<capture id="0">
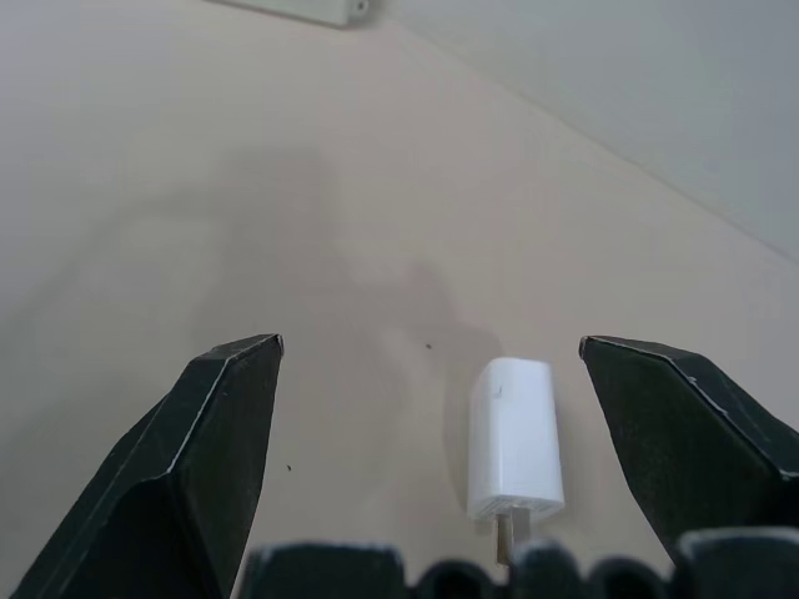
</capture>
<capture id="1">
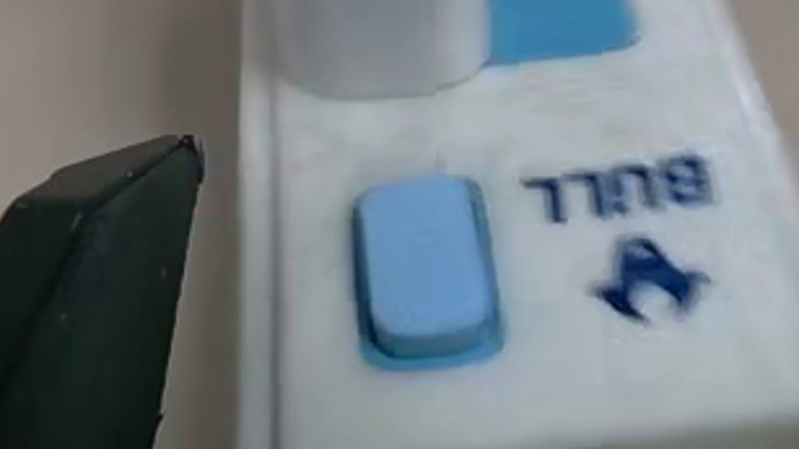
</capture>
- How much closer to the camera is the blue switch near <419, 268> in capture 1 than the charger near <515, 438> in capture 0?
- 0.076 m
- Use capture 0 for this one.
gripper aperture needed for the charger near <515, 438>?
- 0.031 m
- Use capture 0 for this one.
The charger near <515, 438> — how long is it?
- 0.063 m
